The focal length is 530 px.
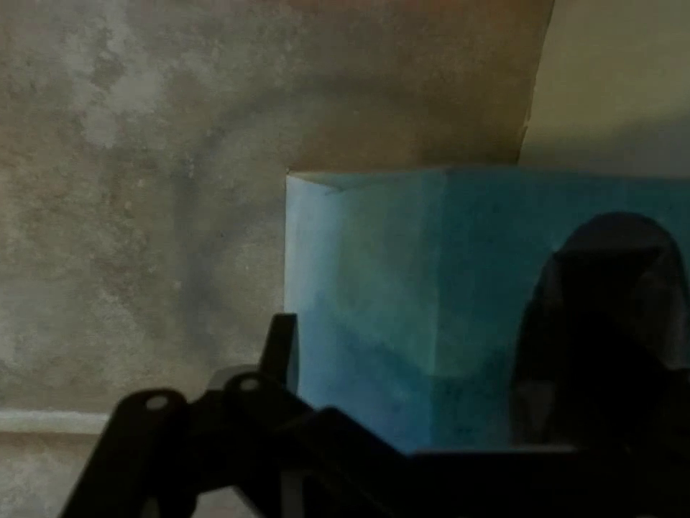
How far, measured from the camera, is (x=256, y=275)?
0.237 meters

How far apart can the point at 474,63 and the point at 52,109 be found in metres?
0.192

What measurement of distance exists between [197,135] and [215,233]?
1.63 inches

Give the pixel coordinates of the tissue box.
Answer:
[365,288]

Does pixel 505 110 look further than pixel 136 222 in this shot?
Yes

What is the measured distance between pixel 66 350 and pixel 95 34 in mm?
124

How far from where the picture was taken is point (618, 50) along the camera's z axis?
240 millimetres

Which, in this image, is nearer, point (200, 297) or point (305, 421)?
point (305, 421)

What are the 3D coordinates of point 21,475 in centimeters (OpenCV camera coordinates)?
(-13.1, 8.8, 21.2)

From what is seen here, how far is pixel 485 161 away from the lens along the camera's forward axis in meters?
0.275

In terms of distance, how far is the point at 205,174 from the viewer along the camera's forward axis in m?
0.222

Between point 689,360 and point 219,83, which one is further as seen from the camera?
point 219,83

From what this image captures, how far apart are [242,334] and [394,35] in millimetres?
155

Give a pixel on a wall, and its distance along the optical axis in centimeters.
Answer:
[652,57], 22.4 centimeters

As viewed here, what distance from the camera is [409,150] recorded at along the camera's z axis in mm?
258

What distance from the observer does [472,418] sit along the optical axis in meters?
0.130

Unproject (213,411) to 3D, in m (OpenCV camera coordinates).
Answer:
(-0.029, 0.033, 0.114)

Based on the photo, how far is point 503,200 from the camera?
12.5cm

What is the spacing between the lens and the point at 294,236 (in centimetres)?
22.5
